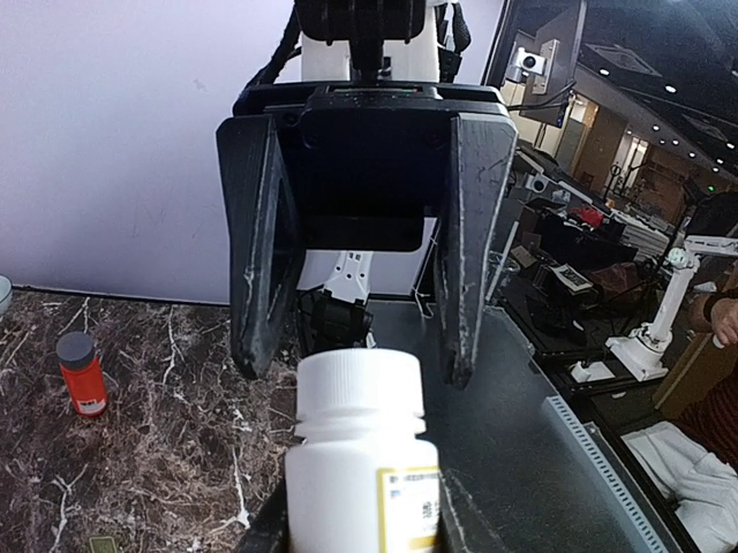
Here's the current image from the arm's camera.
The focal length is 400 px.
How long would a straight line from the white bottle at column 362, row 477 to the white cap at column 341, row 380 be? about 2.0 cm
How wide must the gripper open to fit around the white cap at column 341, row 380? about 1.2 cm
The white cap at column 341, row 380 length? about 2.7 cm
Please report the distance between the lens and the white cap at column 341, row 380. about 7.8 cm
